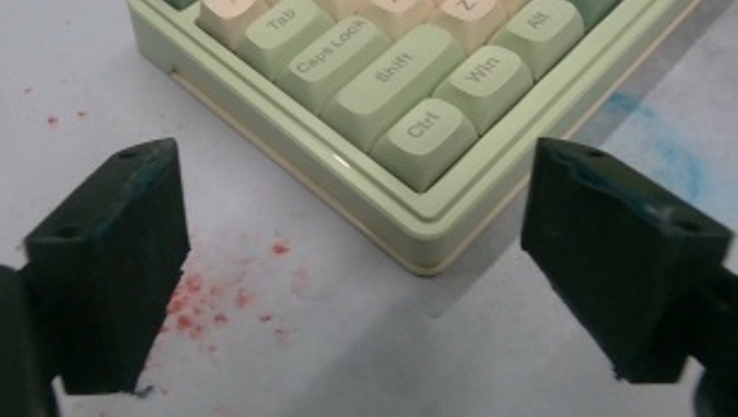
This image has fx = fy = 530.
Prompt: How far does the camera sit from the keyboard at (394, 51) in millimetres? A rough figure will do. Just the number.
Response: 145

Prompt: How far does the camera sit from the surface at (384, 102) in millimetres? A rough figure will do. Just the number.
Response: 135

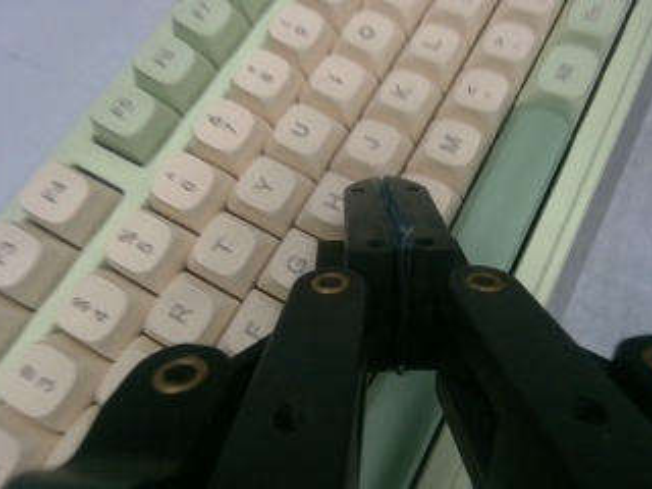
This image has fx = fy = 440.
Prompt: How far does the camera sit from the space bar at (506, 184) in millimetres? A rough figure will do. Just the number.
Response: 110

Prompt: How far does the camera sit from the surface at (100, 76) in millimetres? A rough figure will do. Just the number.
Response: 184

